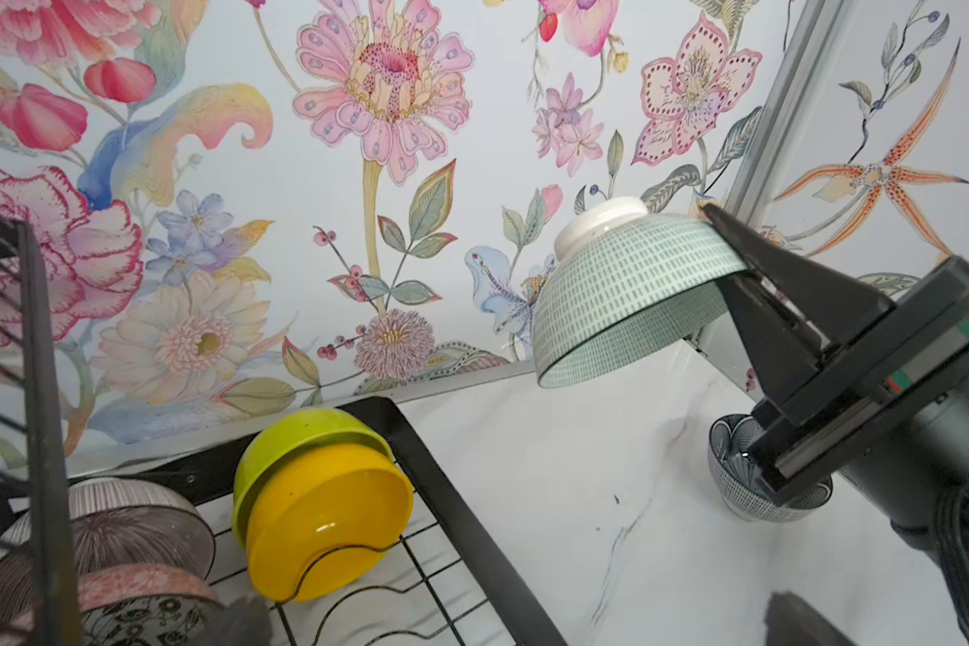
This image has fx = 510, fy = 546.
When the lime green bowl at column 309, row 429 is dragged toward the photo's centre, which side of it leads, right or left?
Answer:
right
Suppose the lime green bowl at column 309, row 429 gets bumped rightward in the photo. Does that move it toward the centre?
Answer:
yes
